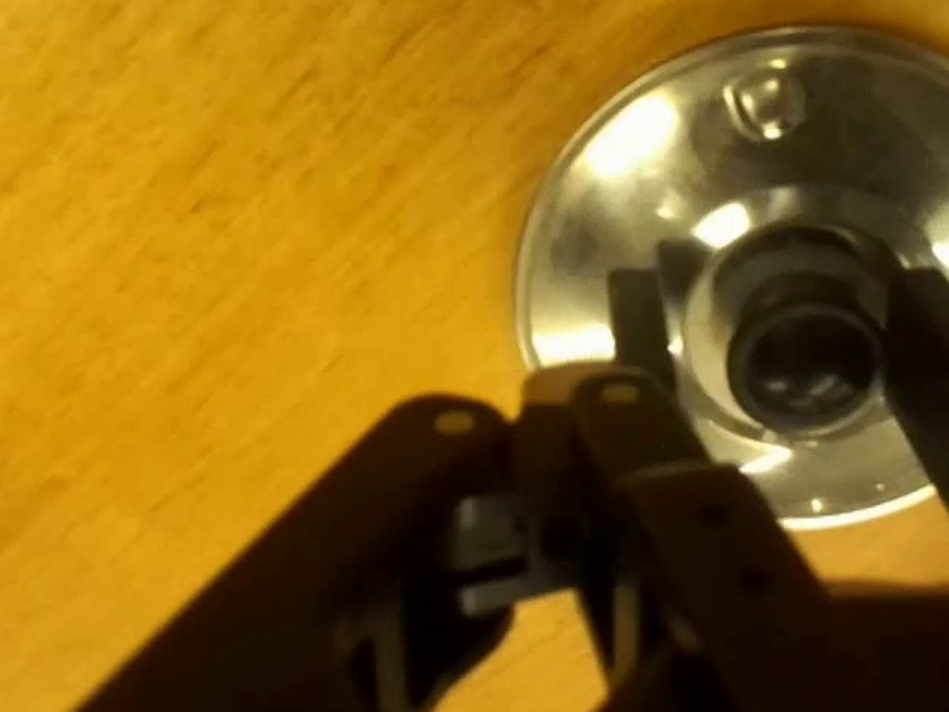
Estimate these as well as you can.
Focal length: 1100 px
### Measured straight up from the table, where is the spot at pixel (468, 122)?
Its height is 0.0cm.

